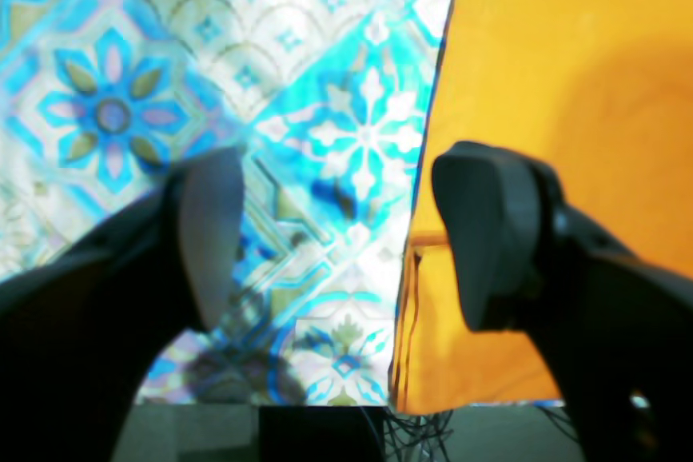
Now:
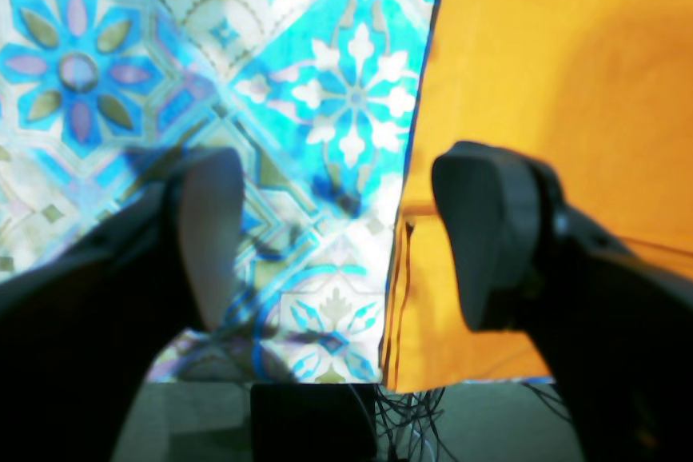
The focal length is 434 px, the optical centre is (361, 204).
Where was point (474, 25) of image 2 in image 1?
[477, 68]
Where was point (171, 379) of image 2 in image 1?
[191, 401]
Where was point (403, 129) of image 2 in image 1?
[411, 165]
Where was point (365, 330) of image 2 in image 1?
[376, 354]
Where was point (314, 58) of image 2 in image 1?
[328, 100]
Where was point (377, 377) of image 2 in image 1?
[387, 399]
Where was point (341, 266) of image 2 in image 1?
[353, 293]
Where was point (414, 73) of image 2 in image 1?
[421, 113]
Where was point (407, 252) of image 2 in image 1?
[415, 279]
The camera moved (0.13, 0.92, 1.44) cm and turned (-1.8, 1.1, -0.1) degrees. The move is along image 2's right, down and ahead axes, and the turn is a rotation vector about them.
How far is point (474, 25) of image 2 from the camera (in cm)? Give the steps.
In image 1: (477, 68)
Lens distortion: small
Corrected for the turn = (477, 68) rotated by (1.8, -1.1, 0.1) degrees = (470, 54)
Parallax in y = 54 - 25 = 29 px
Pixels from centre = 54 - 204 = -150 px
Depth = (focal length * move down - pixels from centre * move ahead) / parallax = (434 * 0.92 - (-150) * 1.44) / 29 = (399.28 - (-216)) / 29 = 615.28 / 29 = 21.2 cm
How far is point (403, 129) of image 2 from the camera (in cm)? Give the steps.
In image 1: (411, 165)
Lens distortion: small
Corrected for the turn = (411, 165) rotated by (1.8, -1.1, 0.1) degrees = (403, 151)
Parallax in y = 151 - 129 = 22 px
Pixels from centre = 151 - 204 = -53 px
Depth = (focal length * move down - pixels from centre * move ahead) / parallax = (434 * 0.92 - (-53) * 1.44) / 22 = (399.28 - (-76.32)) / 22 = 475.6 / 22 = 21.6 cm
